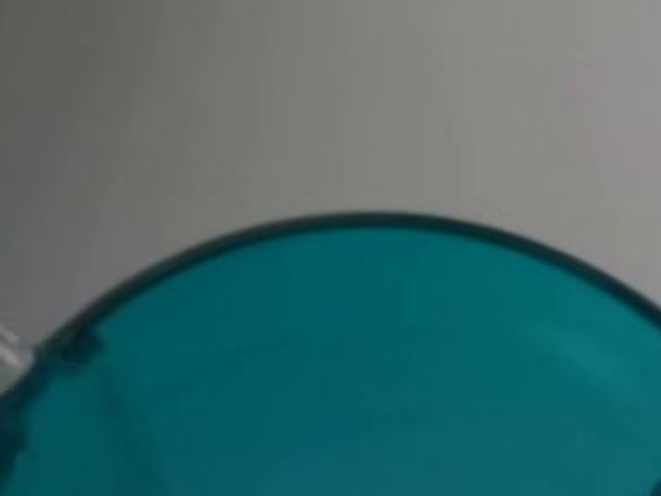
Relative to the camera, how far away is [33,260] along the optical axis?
0.373 m

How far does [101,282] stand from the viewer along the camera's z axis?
0.371 m

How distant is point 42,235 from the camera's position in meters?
0.374

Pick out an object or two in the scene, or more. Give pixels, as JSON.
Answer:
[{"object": "tumbler", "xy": [383, 448]}]

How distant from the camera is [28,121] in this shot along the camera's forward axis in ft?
1.230

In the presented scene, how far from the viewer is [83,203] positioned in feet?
1.225

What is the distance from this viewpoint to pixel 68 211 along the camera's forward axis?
1.226 ft
